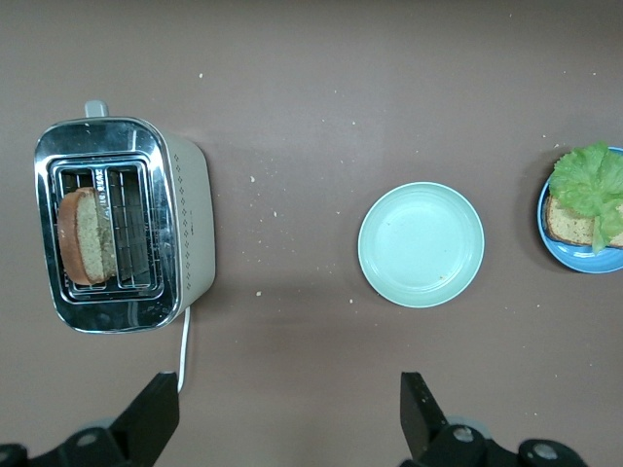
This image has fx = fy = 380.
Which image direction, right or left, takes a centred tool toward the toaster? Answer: left
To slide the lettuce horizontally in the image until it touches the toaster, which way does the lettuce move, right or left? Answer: left
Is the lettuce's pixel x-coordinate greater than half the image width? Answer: yes
